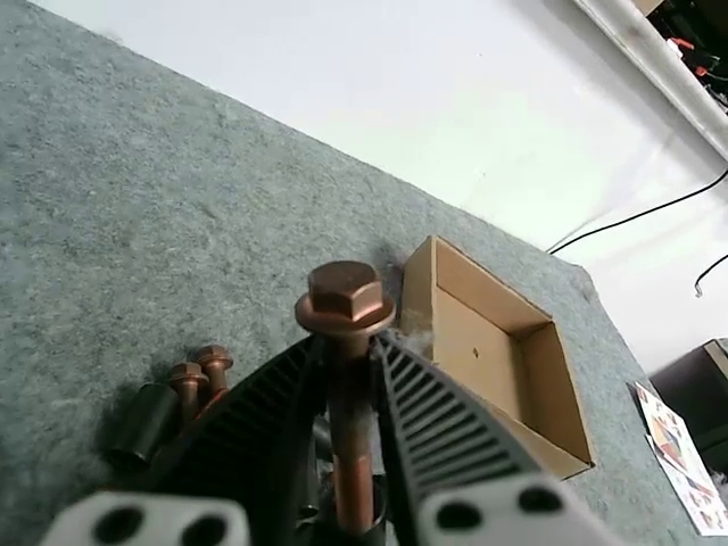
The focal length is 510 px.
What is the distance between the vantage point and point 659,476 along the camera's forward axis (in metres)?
0.438

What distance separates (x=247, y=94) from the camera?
0.397 m

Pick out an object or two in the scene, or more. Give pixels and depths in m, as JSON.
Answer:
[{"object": "copper bolt", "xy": [347, 304], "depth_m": 0.104}]

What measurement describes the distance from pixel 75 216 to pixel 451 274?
10.16 inches

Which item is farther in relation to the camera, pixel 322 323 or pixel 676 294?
pixel 676 294

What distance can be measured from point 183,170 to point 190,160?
1.2cm

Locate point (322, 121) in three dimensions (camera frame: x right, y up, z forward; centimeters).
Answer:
(-3.7, 13.4, 45.0)

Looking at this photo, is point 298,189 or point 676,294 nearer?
point 298,189

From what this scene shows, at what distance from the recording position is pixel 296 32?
0.428 meters

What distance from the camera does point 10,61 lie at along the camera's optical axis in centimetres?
27.3

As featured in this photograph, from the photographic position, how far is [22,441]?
177 millimetres

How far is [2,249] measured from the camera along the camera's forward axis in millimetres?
211

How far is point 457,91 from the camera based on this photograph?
0.512 metres

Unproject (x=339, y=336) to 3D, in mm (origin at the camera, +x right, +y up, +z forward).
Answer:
(-5, -13, 106)

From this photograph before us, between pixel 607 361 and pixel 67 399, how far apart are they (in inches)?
19.23

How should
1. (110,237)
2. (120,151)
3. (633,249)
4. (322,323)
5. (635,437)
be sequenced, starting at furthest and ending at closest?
1. (633,249)
2. (635,437)
3. (120,151)
4. (110,237)
5. (322,323)

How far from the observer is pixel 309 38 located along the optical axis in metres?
0.436

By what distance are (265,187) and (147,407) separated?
0.592 ft
